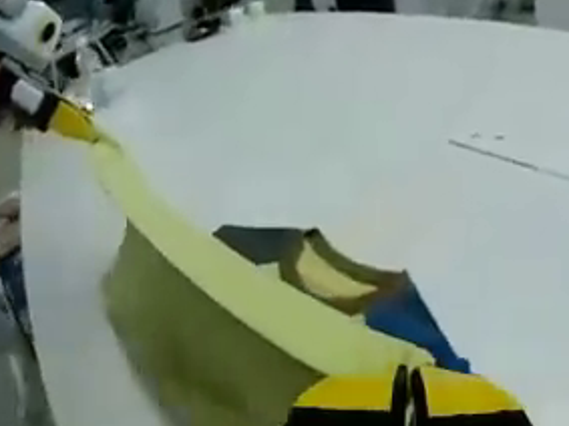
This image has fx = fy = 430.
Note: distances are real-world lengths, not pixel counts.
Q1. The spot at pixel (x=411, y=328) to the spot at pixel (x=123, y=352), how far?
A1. 27.7 cm

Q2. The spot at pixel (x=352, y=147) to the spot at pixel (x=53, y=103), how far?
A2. 39.2 cm

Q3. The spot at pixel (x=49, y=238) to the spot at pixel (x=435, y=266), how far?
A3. 59.7 cm

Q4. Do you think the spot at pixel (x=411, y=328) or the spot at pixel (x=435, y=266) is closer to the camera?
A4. the spot at pixel (x=411, y=328)

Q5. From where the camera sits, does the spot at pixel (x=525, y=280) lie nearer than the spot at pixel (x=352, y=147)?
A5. yep

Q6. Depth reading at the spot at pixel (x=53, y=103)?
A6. 35.4 cm

